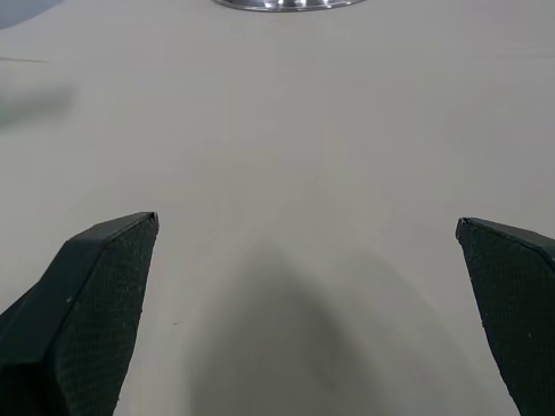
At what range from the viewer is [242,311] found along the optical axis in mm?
125

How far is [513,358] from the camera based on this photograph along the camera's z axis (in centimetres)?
7.9

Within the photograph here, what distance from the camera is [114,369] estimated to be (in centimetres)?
7.6

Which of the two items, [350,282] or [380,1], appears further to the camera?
[380,1]

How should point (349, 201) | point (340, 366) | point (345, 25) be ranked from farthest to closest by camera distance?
point (345, 25) > point (349, 201) > point (340, 366)

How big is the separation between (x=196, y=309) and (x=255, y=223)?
0.132 ft

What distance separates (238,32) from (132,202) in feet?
0.753

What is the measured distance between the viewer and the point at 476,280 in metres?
0.095

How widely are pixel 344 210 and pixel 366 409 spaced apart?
0.073 meters

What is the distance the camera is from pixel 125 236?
8.4 cm

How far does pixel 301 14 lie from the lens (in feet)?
1.237

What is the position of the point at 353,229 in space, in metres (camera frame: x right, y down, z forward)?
(0.026, 0.007, 0.151)

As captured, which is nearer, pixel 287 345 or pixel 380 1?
pixel 287 345

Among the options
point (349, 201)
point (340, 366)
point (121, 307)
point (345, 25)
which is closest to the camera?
point (121, 307)

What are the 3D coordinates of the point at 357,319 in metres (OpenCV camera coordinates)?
(0.022, 0.030, 0.122)

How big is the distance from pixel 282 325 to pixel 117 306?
0.054 metres

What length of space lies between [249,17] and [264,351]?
335mm

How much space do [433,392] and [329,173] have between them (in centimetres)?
9.6

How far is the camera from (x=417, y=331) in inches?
4.63

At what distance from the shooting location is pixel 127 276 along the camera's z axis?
0.084m

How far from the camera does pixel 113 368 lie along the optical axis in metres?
0.076

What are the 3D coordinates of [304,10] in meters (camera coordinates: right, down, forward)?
(0.023, -0.169, 0.381)

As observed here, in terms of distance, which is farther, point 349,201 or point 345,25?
point 345,25
